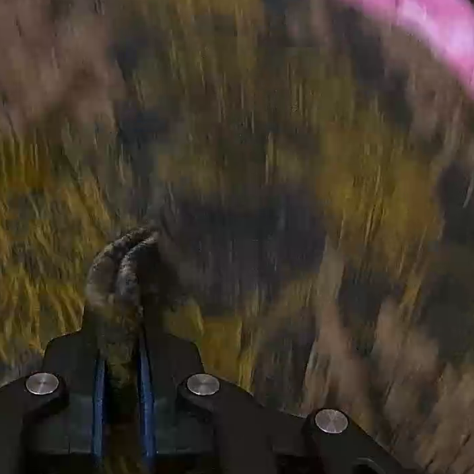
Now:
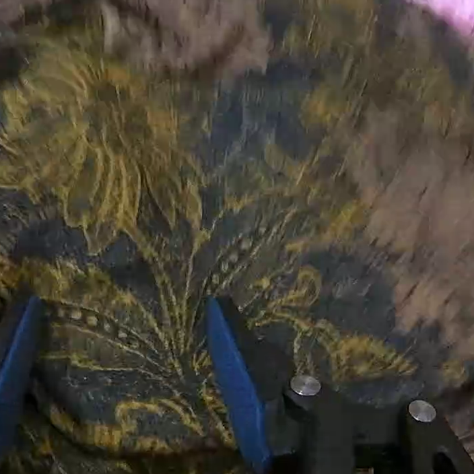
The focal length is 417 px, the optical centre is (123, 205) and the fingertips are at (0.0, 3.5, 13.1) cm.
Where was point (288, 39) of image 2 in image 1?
[145, 74]
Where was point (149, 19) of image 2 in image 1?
out of view
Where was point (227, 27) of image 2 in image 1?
[67, 72]
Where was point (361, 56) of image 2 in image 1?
[238, 82]
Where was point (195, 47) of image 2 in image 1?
[27, 107]
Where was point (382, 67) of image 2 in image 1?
[266, 91]
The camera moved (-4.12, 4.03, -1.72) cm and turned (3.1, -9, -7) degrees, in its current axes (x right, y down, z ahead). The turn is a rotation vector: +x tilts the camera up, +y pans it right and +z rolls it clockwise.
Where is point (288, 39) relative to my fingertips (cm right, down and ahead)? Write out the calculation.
Same point in image 1: (145, 74)
Lens distortion: too large to triangulate
Depth by eye ≈ 18.4 cm
Right of the camera ≈ 8.2 cm
Down from the camera ≈ -8.3 cm
Offset = (right, down, depth) − fingertips = (8.2, -8.3, 18.4) − (0.0, 3.5, 13.1) = (8.2, -11.8, 5.3) cm
Between the fingers? no
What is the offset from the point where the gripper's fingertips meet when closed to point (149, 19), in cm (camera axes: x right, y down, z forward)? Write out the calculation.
Same point in image 1: out of view, so can't triangulate
Depth by eye ≈ 17.8 cm
Right of the camera ≈ 1.2 cm
Down from the camera ≈ -8.6 cm
Offset = (right, down, depth) − fingertips = (1.2, -8.6, 17.8) − (0.0, 3.5, 13.1) = (1.2, -12.1, 4.7) cm
Between the fingers? no
